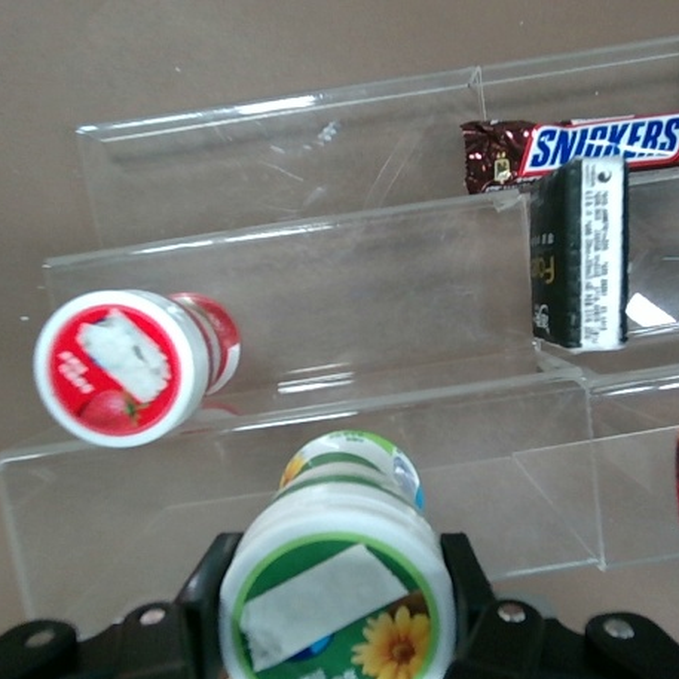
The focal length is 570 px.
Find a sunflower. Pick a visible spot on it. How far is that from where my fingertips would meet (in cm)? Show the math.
Where the fingertips would meet: at (345, 554), depth ≈ 15.5 cm
Sunflower: at (392, 652), depth ≈ 12.5 cm
Forward = object depth - fingertip depth = 12.5 - 15.5 = -3.0 cm
Right of the fingertips ≈ 1.2 cm
Down from the fingertips ≈ 1.2 cm
Straight-line distance = √(forward² + right² + down²) = √((-3.0)² + 1.2² + 1.2²) = 3.4 cm
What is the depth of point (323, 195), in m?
0.355
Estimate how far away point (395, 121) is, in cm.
35.1
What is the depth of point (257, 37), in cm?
34.5
